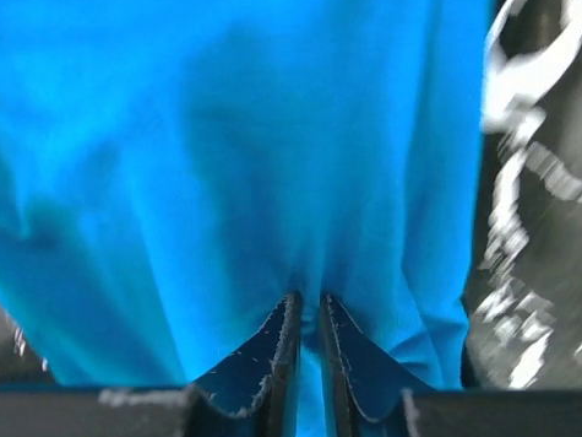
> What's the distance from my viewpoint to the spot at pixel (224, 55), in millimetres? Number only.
122
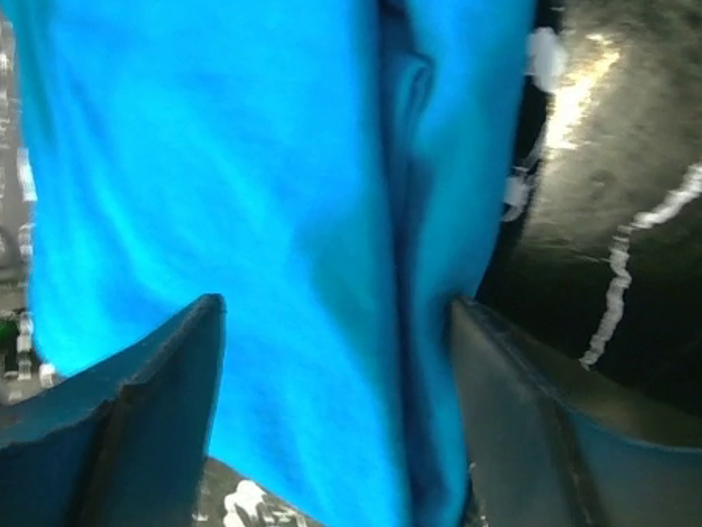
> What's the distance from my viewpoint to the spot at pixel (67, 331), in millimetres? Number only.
241
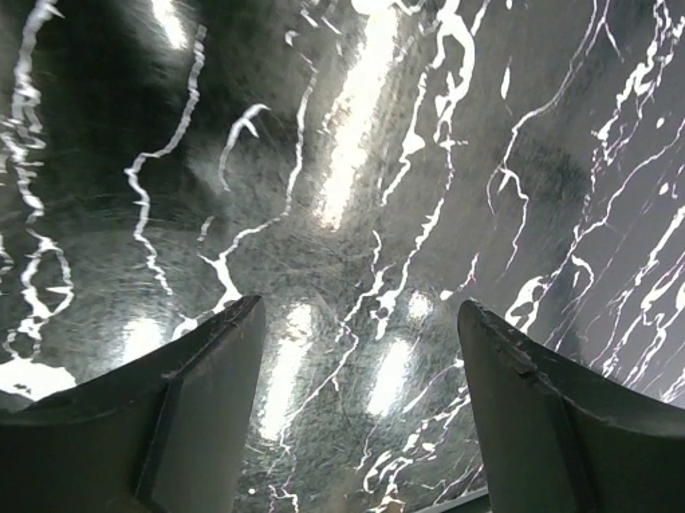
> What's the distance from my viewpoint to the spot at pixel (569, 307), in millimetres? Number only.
291
